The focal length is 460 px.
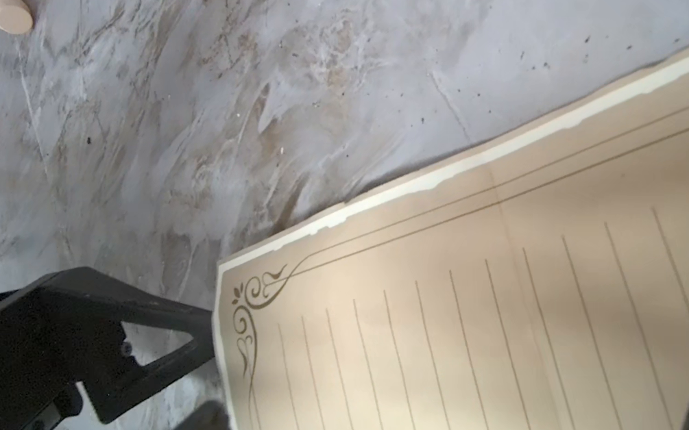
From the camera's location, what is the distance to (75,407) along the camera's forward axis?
261mm

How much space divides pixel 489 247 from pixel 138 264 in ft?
0.79

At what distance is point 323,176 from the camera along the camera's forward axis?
188mm

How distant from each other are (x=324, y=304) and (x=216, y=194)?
9.7 centimetres

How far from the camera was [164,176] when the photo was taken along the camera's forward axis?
29.2cm

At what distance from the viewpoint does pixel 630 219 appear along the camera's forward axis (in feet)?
0.33

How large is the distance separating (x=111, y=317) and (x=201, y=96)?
106 millimetres

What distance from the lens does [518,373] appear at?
125mm

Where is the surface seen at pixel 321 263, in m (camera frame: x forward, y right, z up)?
(0.182, -0.007, -0.016)

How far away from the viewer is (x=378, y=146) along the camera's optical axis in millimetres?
166

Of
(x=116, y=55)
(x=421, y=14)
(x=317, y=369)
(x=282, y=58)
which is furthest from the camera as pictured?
(x=116, y=55)

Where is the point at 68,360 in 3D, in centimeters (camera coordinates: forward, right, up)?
(24.9, -11.6, -5.8)

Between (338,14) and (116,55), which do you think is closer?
(338,14)

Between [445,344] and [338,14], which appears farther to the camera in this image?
[338,14]

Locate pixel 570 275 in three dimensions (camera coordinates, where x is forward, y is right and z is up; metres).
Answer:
(0.113, 0.059, -0.015)

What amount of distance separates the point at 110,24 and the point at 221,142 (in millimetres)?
181

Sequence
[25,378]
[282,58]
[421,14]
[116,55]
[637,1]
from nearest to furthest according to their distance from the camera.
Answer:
1. [637,1]
2. [421,14]
3. [282,58]
4. [25,378]
5. [116,55]

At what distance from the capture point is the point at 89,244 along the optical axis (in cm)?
37.4

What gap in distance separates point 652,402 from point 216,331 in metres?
0.17

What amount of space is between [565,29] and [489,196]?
0.163ft

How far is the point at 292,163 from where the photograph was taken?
8.02 inches

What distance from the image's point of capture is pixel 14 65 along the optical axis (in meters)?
0.56

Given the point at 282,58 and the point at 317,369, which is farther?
the point at 282,58
